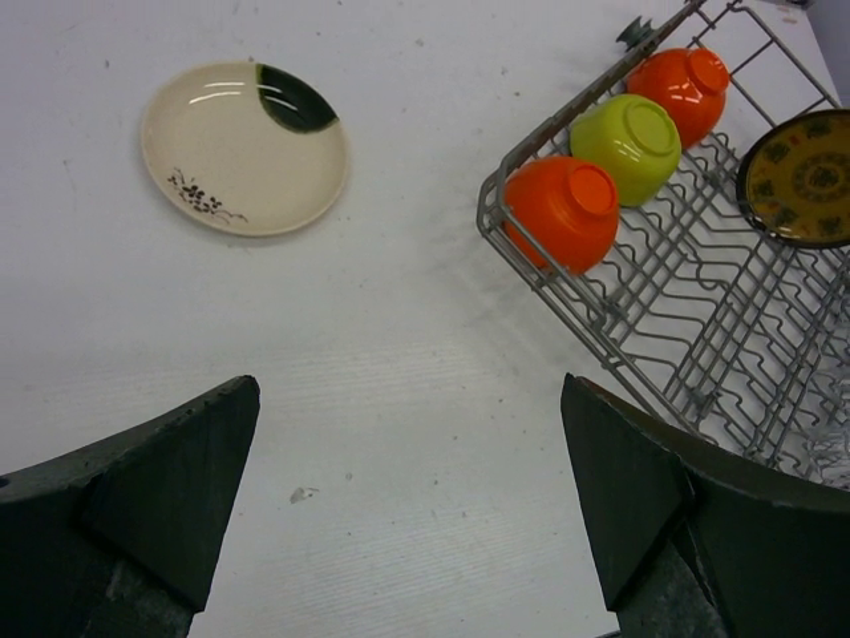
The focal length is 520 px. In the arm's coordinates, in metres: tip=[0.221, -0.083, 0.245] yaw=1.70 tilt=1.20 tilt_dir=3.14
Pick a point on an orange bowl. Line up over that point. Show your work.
Orange bowl: pixel (562, 198)
Spot straight below the gripper: (310, 464)
Error right in the image ≈ 0.179 m
Error up in the image ≈ 0.208 m
Image right, in the arm's axes = (cos(yaw), sin(yaw)) = (cos(1.70), sin(1.70)) = (-0.129, 0.992)
Image up, in the arm's axes = (-sin(yaw), cos(yaw)) = (-0.992, -0.129)
Move = error right · image right + error up · image up = 0.179 · (-0.129, 0.992) + 0.208 · (-0.992, -0.129) = (-0.229, 0.151) m
New position = tip + move = (0.221, -0.083) + (-0.229, 0.151) = (-0.008, 0.068) m
Length of the move = √((-0.229)² + 0.151²) = 0.274 m
Lined up already (within 0.02 m)? 0.274 ≥ 0.02, so no
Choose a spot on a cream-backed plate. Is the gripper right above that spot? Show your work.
Cream-backed plate: pixel (246, 149)
Spot straight below the gripper: (310, 464)
Error right in the image ≈ -0.068 m
Error up in the image ≈ 0.237 m
Image right, in the arm's axes = (cos(yaw), sin(yaw)) = (cos(1.70), sin(1.70)) = (-0.129, 0.992)
Image up, in the arm's axes = (-sin(yaw), cos(yaw)) = (-0.992, -0.129)
Move = error right · image right + error up · image up = -0.068 · (-0.129, 0.992) + 0.237 · (-0.992, -0.129) = (-0.226, -0.098) m
New position = tip + move = (0.221, -0.083) + (-0.226, -0.098) = (-0.005, -0.181) m
Length of the move = √((-0.226)² + (-0.098)²) = 0.246 m
Lined up (within 0.02 m)? 0.246 ≥ 0.02, so no
